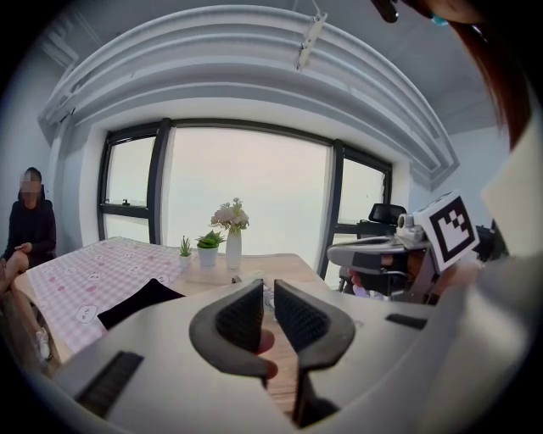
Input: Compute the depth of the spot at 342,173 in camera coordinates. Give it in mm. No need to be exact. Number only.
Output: 1165
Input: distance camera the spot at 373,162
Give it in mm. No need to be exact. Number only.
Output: 1239
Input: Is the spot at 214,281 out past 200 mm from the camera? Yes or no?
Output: Yes.
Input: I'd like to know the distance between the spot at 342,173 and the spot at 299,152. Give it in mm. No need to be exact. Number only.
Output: 480
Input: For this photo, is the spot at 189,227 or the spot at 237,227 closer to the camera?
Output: spot at 237,227
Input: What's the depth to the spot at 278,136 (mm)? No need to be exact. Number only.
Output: 1115
